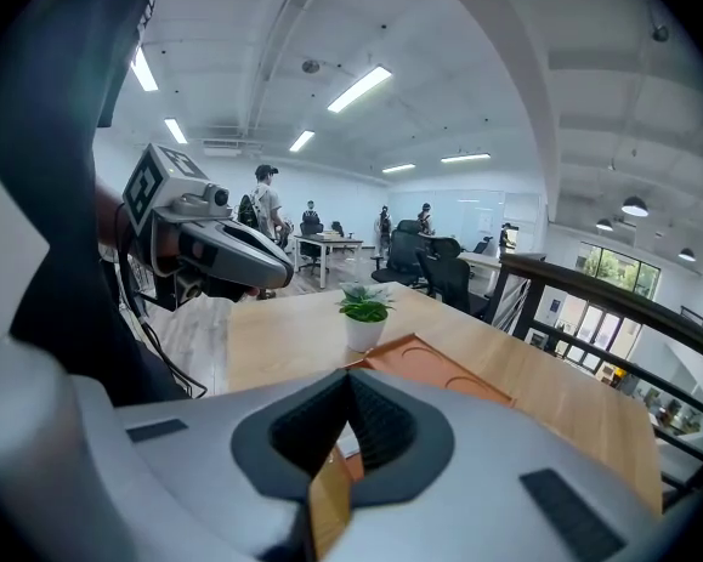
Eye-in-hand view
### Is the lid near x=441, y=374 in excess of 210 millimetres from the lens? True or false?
true

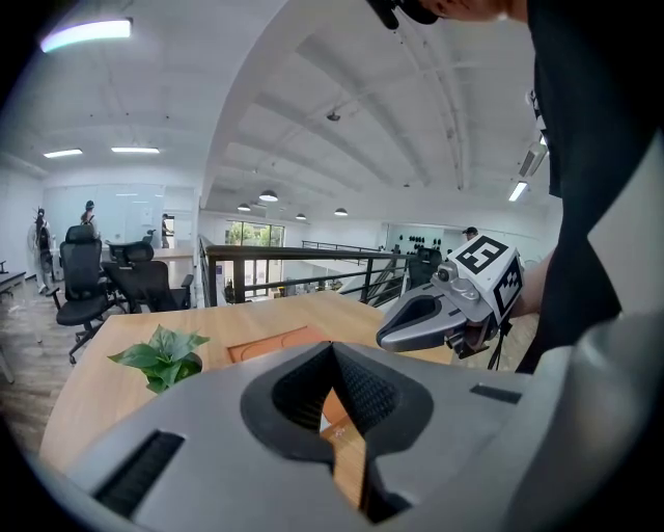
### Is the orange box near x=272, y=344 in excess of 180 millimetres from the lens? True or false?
true

